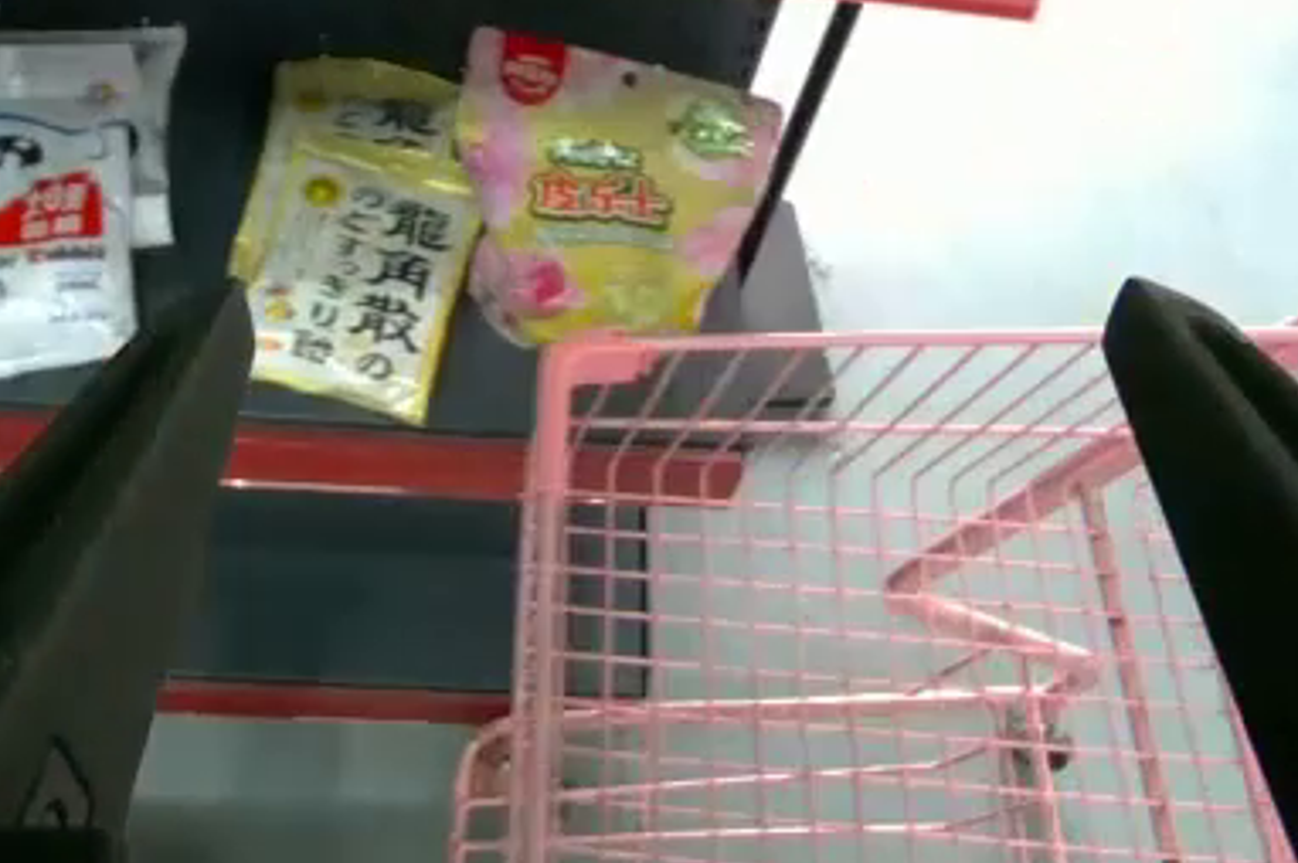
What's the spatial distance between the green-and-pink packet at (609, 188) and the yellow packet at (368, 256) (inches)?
7 in
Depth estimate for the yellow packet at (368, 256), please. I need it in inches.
28 in
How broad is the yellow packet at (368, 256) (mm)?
122 mm
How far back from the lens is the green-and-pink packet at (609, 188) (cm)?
62 cm
